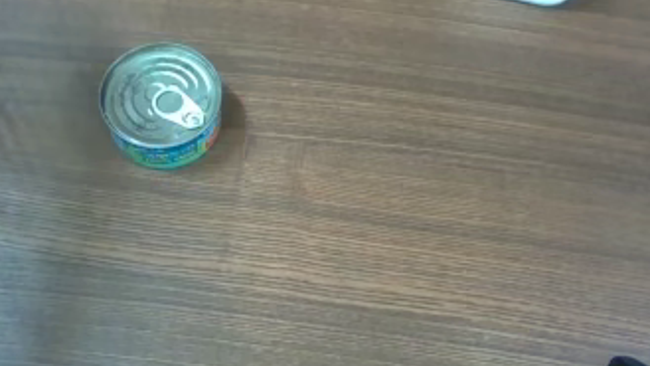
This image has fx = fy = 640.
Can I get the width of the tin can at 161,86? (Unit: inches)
Approximately 2.9 inches.

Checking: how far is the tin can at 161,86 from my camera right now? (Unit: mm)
400 millimeters, roughly.

